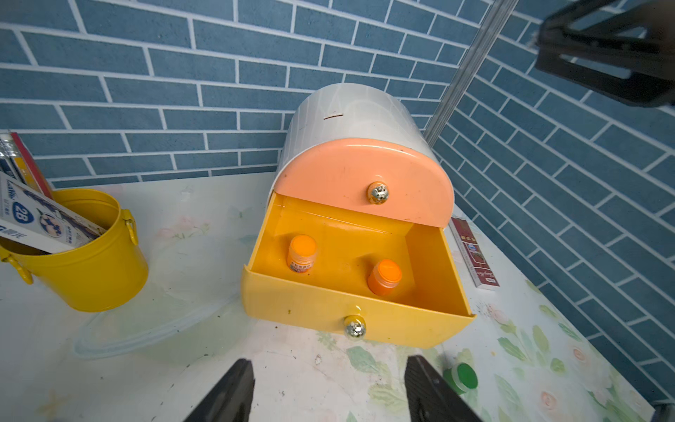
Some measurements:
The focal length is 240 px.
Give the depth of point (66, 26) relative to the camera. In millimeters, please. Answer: roughly 297 millimetres
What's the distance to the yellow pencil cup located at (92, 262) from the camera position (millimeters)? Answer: roughly 252 millimetres
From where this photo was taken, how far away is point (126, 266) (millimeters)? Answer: roughly 296 millimetres
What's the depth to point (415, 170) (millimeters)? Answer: roughly 246 millimetres
